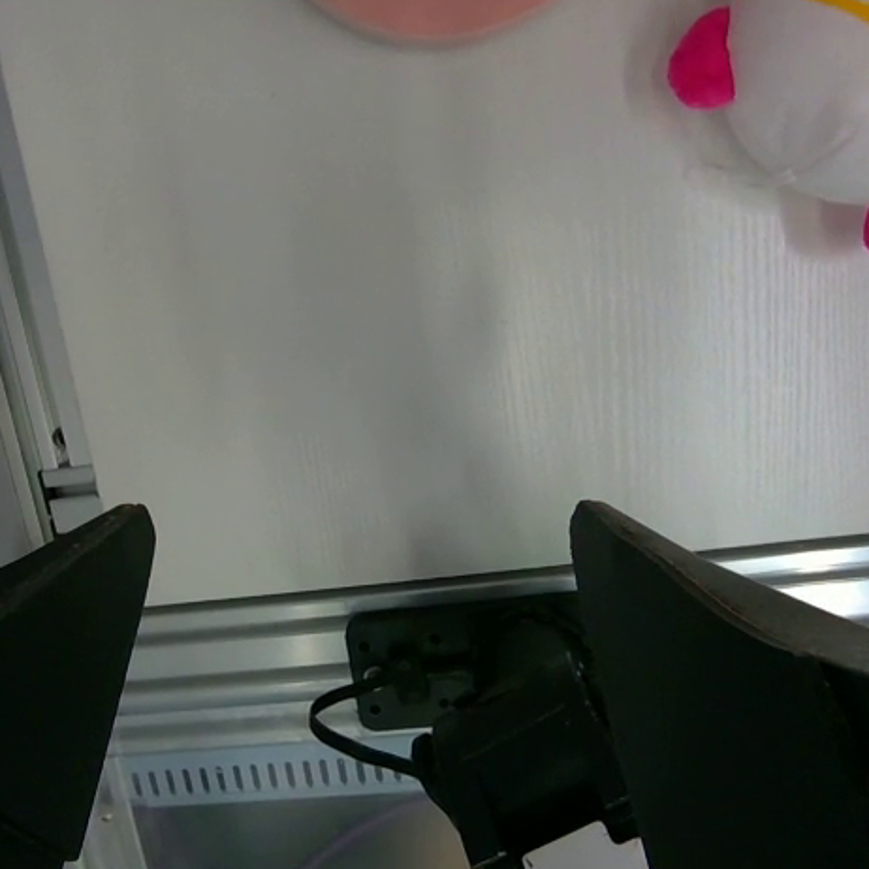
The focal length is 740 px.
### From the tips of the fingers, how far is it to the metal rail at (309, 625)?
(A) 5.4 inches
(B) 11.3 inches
B

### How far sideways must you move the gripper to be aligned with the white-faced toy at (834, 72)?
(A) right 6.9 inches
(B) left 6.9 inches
A

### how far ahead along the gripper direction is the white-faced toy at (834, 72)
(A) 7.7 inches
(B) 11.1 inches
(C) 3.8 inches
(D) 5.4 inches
A

